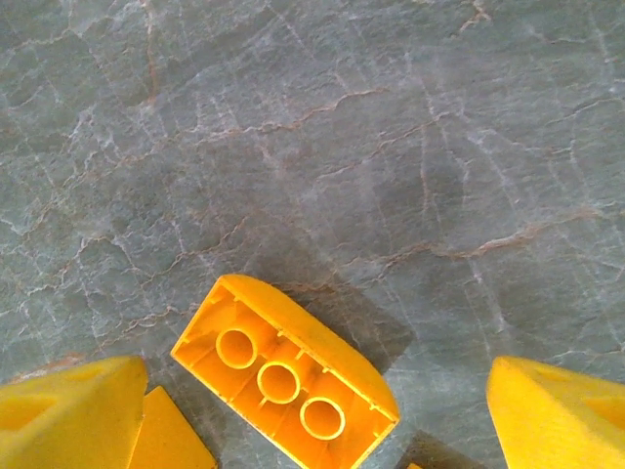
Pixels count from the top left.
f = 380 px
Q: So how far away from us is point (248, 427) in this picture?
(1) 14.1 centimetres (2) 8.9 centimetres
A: (1) 14.1 centimetres
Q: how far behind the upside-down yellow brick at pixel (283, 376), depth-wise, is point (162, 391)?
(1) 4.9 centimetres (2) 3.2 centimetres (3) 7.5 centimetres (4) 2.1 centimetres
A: (2) 3.2 centimetres
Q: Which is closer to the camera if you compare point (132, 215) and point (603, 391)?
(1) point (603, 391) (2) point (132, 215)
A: (1) point (603, 391)
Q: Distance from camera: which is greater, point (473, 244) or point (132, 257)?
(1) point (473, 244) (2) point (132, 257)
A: (2) point (132, 257)
